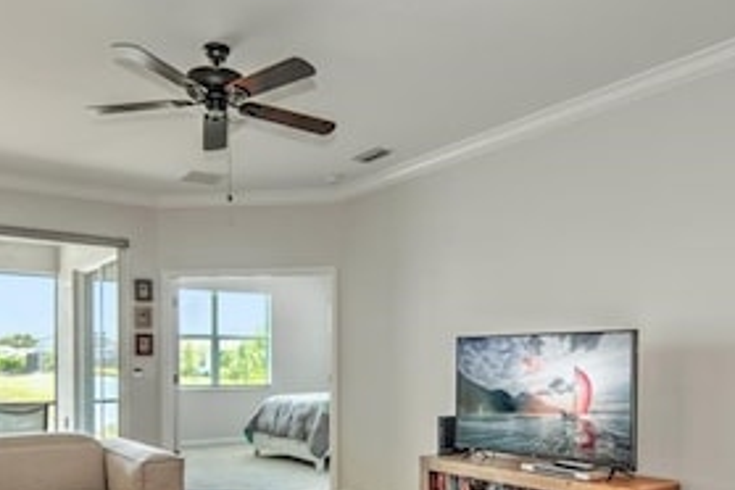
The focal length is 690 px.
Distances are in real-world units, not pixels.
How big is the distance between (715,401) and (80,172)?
14.7 ft

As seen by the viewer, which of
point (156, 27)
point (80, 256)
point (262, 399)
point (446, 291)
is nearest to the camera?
point (156, 27)

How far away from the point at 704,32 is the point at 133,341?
15.0 feet

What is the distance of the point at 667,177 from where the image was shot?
144 inches

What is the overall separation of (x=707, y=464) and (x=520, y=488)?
959 mm

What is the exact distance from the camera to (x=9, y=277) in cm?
532

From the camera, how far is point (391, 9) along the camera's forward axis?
2992 millimetres

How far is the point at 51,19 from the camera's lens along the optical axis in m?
2.99

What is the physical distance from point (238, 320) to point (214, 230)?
3494 mm

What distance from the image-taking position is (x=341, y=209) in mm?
5916

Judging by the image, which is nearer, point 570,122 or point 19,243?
point 570,122

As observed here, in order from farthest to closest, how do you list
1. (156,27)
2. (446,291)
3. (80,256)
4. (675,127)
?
(80,256) > (446,291) > (675,127) > (156,27)

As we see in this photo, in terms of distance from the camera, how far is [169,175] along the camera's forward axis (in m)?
5.35

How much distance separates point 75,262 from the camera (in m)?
5.81

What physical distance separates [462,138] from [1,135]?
9.68ft

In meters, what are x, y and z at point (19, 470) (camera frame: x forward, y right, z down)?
(3.51, -1.90, 1.23)

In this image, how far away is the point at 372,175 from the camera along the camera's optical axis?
18.0ft

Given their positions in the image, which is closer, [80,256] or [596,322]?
[596,322]

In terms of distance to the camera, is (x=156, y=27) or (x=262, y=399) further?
(x=262, y=399)

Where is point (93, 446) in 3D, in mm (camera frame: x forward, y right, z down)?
(3840, -1622, 1195)

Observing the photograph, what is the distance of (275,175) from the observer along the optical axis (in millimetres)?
5454

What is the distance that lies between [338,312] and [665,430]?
9.60ft

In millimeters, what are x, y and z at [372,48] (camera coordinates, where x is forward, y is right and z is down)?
(3345, 10, -872)
